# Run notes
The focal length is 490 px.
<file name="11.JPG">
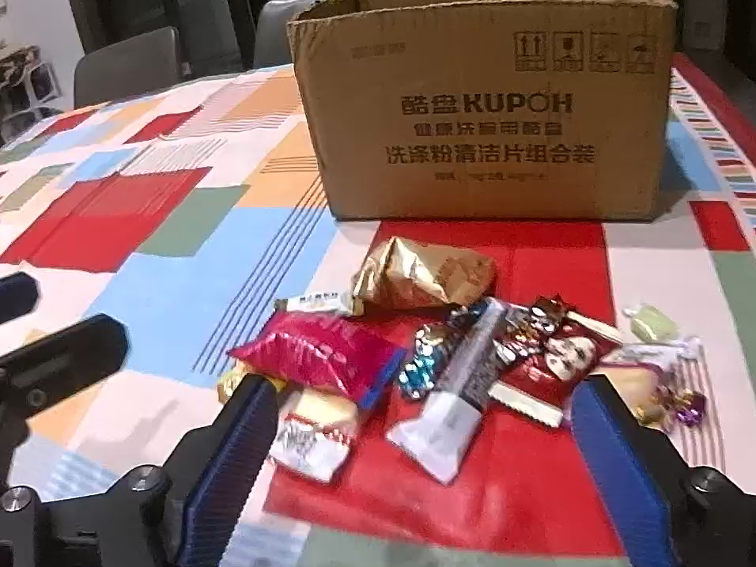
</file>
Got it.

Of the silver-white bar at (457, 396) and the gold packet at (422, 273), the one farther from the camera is the gold packet.
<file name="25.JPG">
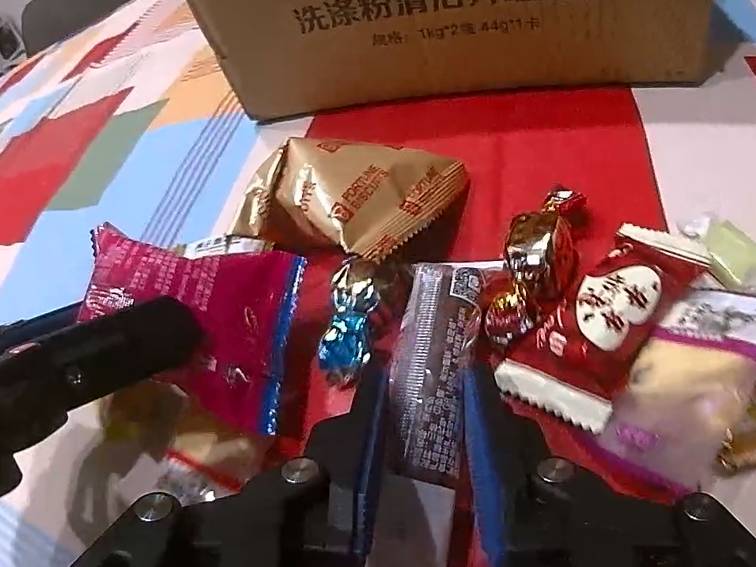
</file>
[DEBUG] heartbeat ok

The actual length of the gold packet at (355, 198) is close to 6.6 cm.
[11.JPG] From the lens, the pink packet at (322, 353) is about 21.8 cm away.
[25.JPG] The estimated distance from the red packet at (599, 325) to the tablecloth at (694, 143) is 10.7 cm.
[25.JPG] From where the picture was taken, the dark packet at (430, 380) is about 11.8 cm away.
